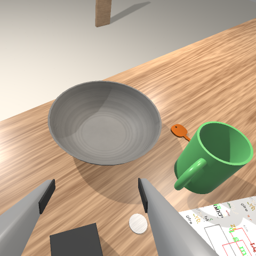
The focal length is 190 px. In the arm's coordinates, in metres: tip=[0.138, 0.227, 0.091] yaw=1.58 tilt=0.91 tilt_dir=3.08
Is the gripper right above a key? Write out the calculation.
Key: pixel (179, 131)
Spot straight below the gripper: (93, 225)
Error right in the picture ≈ 0.155 m
Error up in the picture ≈ 0.171 m
Picture right, in the arm's axes = (cos(yaw), sin(yaw)) = (cos(1.58), sin(1.58)) = (-0.009, 1.000)
Picture up, in the arm's axes = (-sin(yaw), cos(yaw)) = (-1.000, -0.009)
Move = error right * picture right + error up * picture up = 0.155 * (-0.009, 1.000) + 0.171 * (-1.000, -0.009) = (-0.172, 0.153) m
New position = tip + move = (0.138, 0.227) + (-0.172, 0.153) = (-0.034, 0.380) m
Distance to move = sqrt((-0.172)^2 + 0.153^2) = 0.230 m
Lined up (within 0.02 m)? 0.230 >= 0.02, so no
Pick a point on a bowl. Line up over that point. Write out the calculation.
Bowl: pixel (104, 122)
Spot straight below the gripper: (93, 225)
Error right in the picture ≈ 0.014 m
Error up in the picture ≈ 0.184 m
Picture right, in the arm's axes = (cos(yaw), sin(yaw)) = (cos(1.58), sin(1.58)) = (-0.009, 1.000)
Picture up, in the arm's axes = (-sin(yaw), cos(yaw)) = (-1.000, -0.009)
Move = error right * picture right + error up * picture up = 0.014 * (-0.009, 1.000) + 0.184 * (-1.000, -0.009) = (-0.184, 0.012) m
New position = tip + move = (0.138, 0.227) + (-0.184, 0.012) = (-0.046, 0.239) m
Distance to move = sqrt((-0.184)^2 + 0.012^2) = 0.184 m
Lined up already (within 0.02 m)? 0.184 >= 0.02, so no
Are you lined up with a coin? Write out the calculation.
Coin: pixel (138, 223)
Spot straight below the gripper: (93, 225)
Error right in the picture ≈ 0.059 m
Error up in the picture ≈ 0.011 m
Picture right, in the arm's axes = (cos(yaw), sin(yaw)) = (cos(1.58), sin(1.58)) = (-0.009, 1.000)
Picture up, in the arm's axes = (-sin(yaw), cos(yaw)) = (-1.000, -0.009)
Move = error right * picture right + error up * picture up = 0.059 * (-0.009, 1.000) + 0.011 * (-1.000, -0.009) = (-0.012, 0.059) m
New position = tip + move = (0.138, 0.227) + (-0.012, 0.059) = (0.126, 0.286) m
Distance to move = sqrt((-0.012)^2 + 0.059^2) = 0.060 m
Lined up (within 0.02 m)? 0.060 >= 0.02, so no
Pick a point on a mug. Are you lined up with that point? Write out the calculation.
Mug: pixel (213, 167)
Spot straight below the gripper: (93, 225)
Error right in the picture ≈ 0.144 m
Error up in the picture ≈ 0.059 m
Picture right, in the arm's axes = (cos(yaw), sin(yaw)) = (cos(1.58), sin(1.58)) = (-0.009, 1.000)
Picture up, in the arm's axes = (-sin(yaw), cos(yaw)) = (-1.000, -0.009)
Move = error right * picture right + error up * picture up = 0.144 * (-0.009, 1.000) + 0.059 * (-1.000, -0.009) = (-0.060, 0.143) m
New position = tip + move = (0.138, 0.227) + (-0.060, 0.143) = (0.078, 0.370) m
Distance to move = sqrt((-0.060)^2 + 0.143^2) = 0.155 m
Lined up (within 0.02 m)? 0.155 >= 0.02, so no
